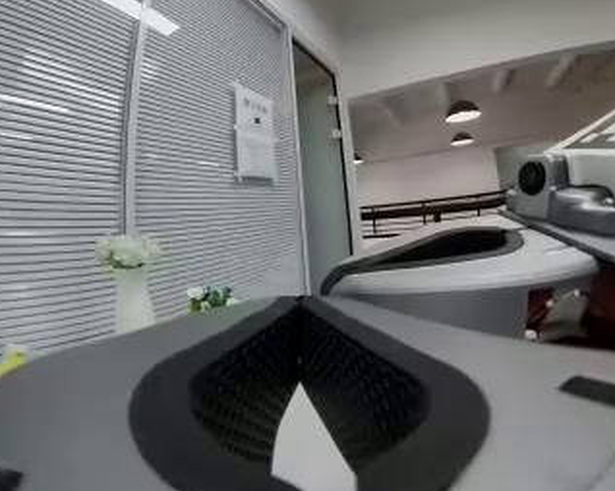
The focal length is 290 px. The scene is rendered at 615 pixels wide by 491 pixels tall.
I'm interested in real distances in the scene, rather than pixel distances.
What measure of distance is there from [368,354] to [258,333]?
0.033m

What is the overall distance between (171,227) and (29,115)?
598 millimetres

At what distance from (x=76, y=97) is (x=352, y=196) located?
2309mm

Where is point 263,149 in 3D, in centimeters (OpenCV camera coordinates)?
(-23.4, -50.1, 147.9)

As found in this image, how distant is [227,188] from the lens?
4.215 ft

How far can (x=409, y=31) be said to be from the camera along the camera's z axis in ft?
7.334

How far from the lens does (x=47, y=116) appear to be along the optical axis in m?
0.597

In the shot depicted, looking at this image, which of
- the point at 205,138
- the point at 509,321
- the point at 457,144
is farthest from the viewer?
the point at 457,144

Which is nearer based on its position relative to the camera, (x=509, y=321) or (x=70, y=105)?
(x=509, y=321)

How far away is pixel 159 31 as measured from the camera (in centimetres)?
85.7

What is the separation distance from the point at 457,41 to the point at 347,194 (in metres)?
1.811

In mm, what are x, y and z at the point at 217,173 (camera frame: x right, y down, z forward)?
(-400, -306, 1226)

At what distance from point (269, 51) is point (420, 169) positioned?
444.4 centimetres

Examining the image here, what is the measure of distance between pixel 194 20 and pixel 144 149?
0.698 m

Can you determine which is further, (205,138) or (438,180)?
(438,180)

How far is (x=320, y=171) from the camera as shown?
263.5 cm

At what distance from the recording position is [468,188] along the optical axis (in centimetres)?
497.6

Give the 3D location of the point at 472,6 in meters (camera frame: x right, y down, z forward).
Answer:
(1.640, -2.120, 1.902)

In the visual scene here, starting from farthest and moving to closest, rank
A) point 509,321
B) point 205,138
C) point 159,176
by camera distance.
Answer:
point 205,138, point 159,176, point 509,321

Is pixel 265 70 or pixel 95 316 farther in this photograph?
pixel 265 70

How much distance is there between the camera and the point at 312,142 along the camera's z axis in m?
2.602

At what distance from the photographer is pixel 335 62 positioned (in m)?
2.445

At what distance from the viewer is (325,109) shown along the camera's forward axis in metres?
2.584
